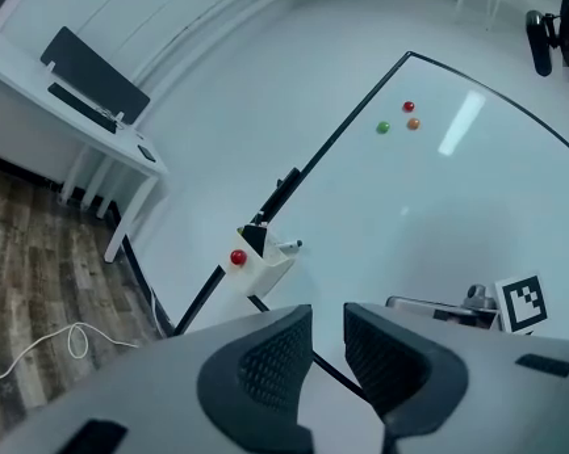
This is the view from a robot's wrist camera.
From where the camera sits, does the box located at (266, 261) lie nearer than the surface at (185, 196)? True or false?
True.

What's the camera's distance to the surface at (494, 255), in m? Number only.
0.280

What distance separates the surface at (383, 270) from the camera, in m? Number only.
0.378

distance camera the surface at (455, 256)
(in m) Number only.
0.319

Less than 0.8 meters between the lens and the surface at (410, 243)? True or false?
True.

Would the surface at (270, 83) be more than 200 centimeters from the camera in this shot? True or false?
False.

